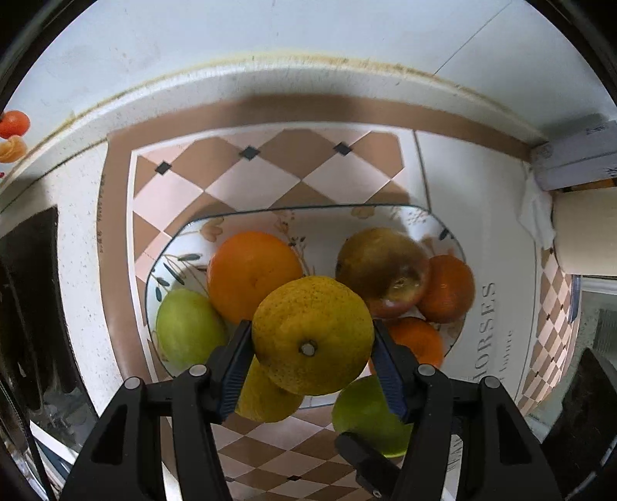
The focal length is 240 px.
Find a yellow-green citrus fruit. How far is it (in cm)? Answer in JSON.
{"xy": [312, 335], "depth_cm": 9.1}
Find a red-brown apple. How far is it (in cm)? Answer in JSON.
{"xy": [382, 270], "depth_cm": 13.7}
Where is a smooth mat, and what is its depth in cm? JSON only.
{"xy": [239, 181], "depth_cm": 18.5}
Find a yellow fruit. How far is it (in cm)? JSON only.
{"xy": [266, 397], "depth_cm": 12.6}
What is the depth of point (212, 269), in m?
0.138
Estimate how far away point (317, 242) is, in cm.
18.4
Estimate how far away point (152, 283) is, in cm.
15.2
